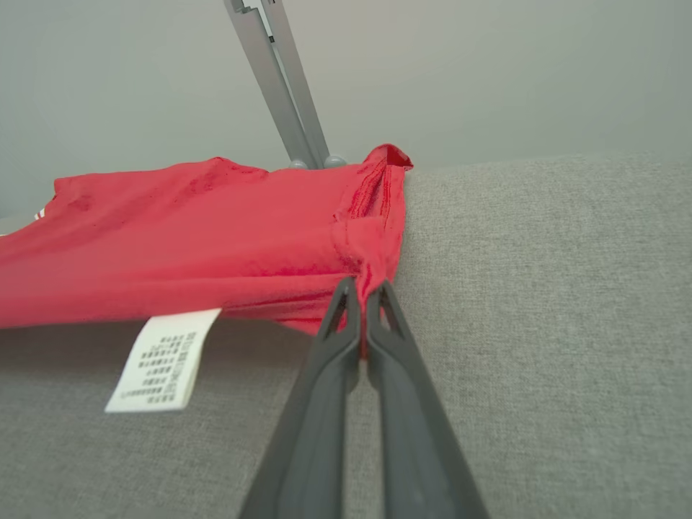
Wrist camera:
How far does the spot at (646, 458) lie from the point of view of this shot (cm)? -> About 11.9 cm.
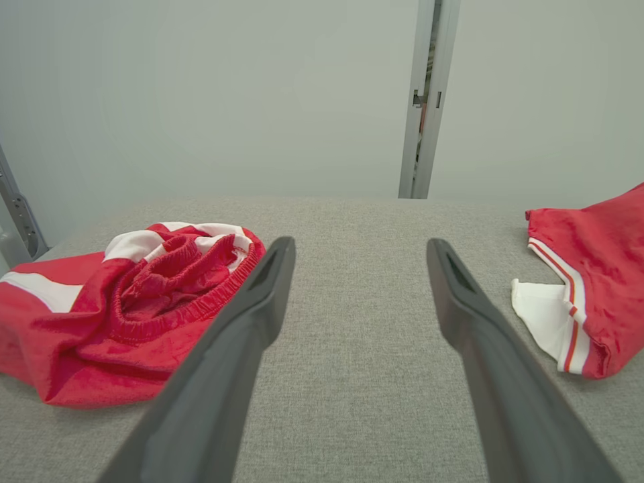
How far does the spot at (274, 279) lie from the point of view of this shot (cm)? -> About 8.8 cm.
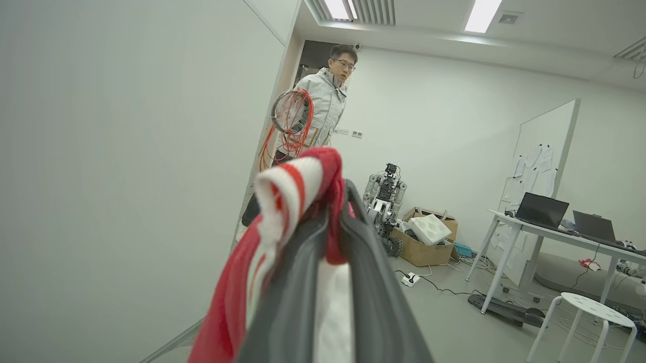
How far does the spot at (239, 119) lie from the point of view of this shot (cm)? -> About 91.9 cm.
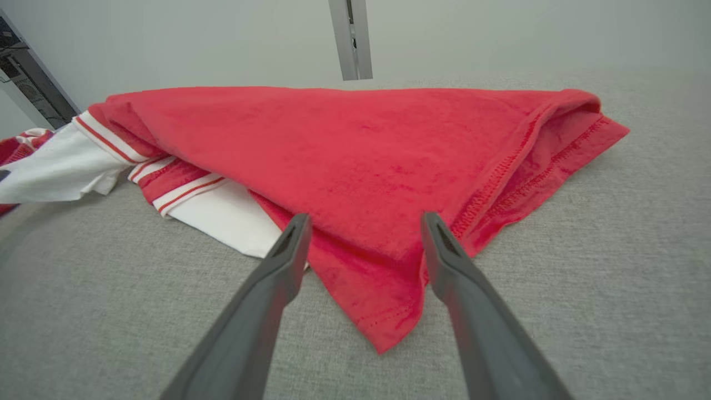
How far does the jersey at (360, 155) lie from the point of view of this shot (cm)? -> About 17.0 cm.
